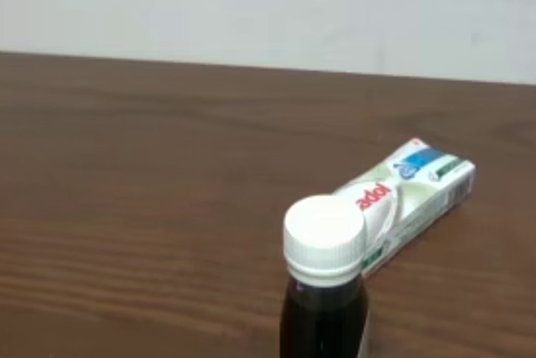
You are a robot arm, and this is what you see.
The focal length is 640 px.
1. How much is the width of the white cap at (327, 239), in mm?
29 millimeters.
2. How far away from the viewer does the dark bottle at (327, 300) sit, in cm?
23.4 centimeters.
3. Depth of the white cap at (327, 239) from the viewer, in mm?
226 millimeters.
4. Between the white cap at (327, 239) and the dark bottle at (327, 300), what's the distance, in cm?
2.4 centimeters.
